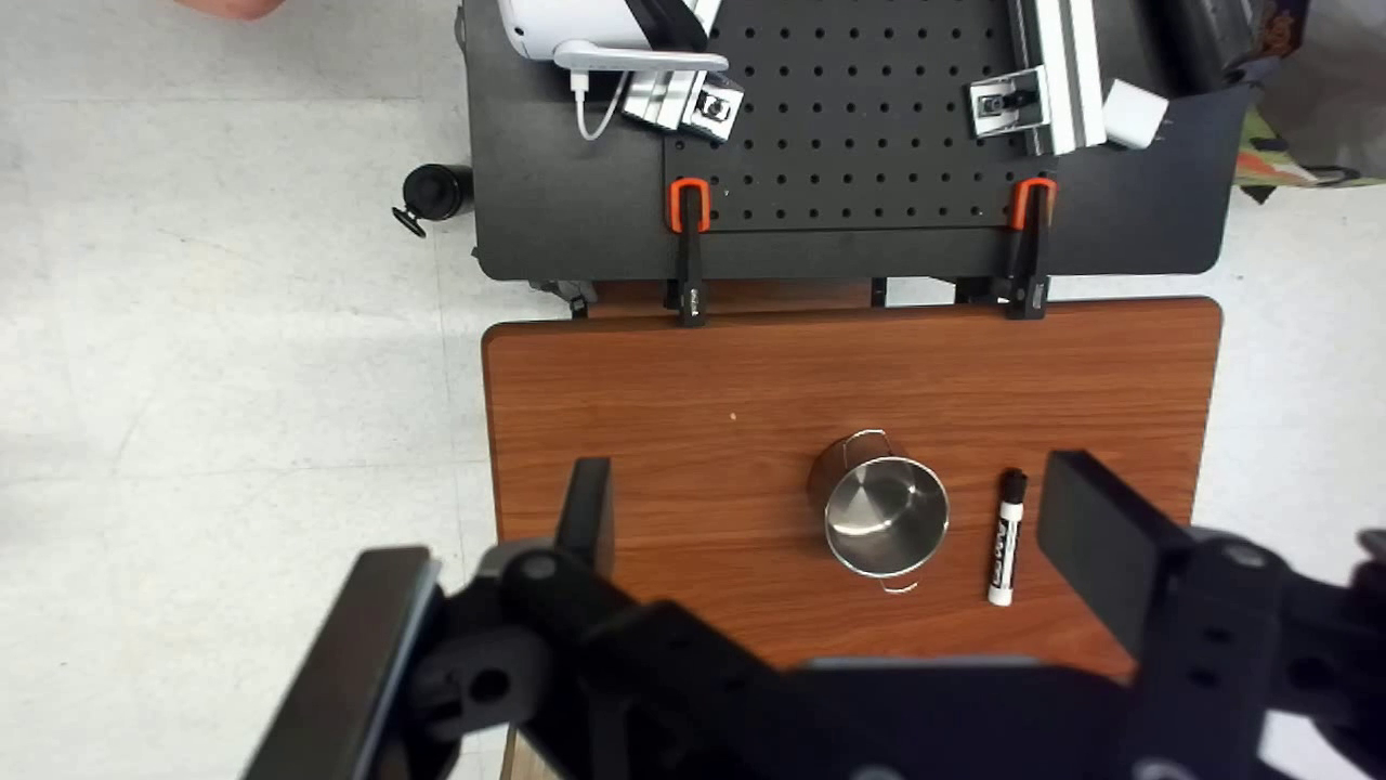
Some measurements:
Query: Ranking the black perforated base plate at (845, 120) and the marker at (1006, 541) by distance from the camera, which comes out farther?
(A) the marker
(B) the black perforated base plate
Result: A
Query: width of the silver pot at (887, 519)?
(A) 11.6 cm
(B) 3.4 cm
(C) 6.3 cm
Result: A
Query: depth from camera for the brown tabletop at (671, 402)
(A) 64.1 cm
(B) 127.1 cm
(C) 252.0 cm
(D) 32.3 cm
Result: A
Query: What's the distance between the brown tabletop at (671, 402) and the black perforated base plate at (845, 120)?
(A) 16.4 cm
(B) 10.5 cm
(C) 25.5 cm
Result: C
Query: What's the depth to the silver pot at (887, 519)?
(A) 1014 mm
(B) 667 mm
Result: B
